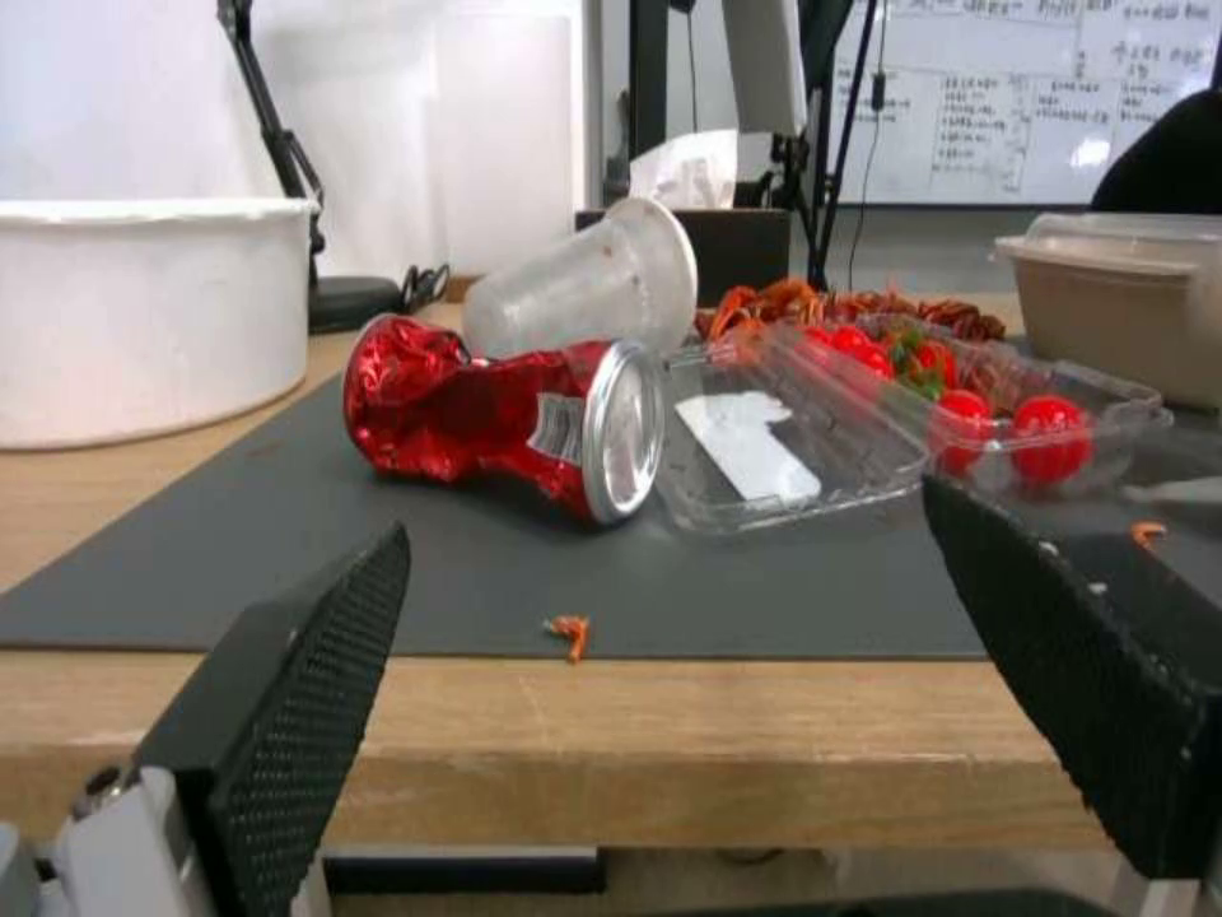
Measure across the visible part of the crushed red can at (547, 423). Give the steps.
Actual span ≈ 14.1 cm
Edge pixels: (342, 402), (663, 436)
Span in the image = √((663 - 342)² + (436 - 402)²) = 323 px
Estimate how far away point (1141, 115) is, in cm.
227.7
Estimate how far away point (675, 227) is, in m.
0.41
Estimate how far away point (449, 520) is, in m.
0.25
